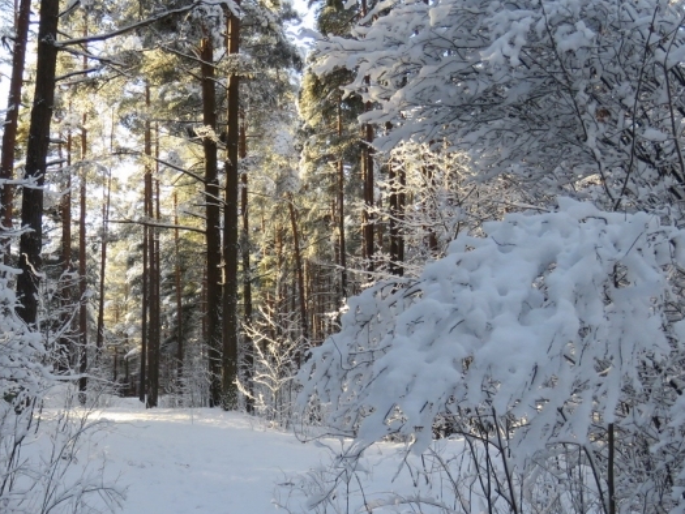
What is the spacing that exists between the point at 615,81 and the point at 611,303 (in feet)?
5.33

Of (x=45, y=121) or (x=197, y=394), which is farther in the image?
(x=197, y=394)

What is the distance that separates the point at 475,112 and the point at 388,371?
81.0 inches

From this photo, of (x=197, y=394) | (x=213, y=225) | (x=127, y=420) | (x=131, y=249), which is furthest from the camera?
(x=131, y=249)

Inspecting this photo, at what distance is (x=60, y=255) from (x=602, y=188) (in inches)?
840

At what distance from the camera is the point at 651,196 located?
262 centimetres

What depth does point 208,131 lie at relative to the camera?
11571 mm

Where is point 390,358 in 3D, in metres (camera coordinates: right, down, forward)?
(0.11, 0.25, 1.45)

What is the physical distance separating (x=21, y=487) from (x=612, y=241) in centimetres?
470

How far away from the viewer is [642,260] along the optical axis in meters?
1.62

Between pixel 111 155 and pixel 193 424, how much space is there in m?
4.58

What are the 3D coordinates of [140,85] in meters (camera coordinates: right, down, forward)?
(-5.81, -4.90, 17.02)

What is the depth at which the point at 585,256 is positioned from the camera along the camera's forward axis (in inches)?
62.1

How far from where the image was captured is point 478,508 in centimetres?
459

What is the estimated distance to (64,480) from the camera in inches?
189

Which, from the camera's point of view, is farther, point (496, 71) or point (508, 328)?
point (496, 71)

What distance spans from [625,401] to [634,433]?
14 cm

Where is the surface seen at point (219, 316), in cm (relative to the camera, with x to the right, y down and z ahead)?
(-254, 123, 1209)

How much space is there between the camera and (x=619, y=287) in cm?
165

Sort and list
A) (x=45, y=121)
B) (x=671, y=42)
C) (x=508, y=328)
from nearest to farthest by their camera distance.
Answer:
1. (x=508, y=328)
2. (x=671, y=42)
3. (x=45, y=121)

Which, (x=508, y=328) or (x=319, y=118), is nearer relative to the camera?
(x=508, y=328)

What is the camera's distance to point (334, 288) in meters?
26.2

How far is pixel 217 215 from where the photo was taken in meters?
12.3
